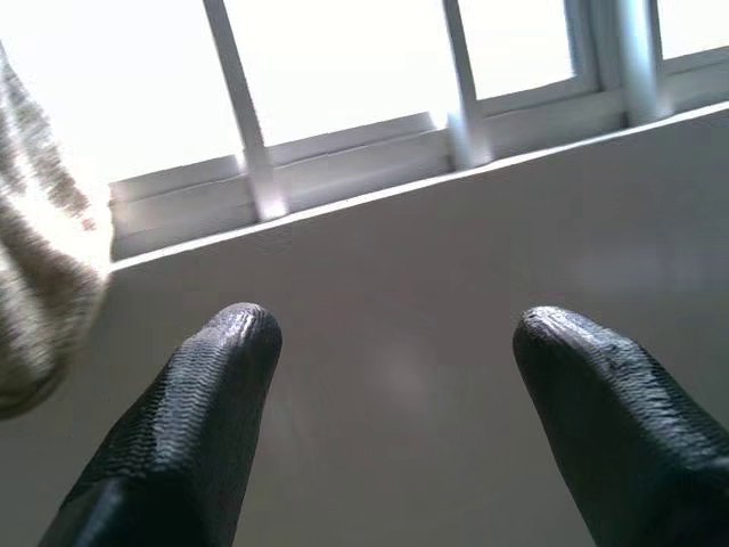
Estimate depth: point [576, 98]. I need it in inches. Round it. 16 in.
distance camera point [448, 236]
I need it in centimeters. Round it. 30 cm.
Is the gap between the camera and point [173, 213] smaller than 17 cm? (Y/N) N.
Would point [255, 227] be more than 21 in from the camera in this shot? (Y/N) N.
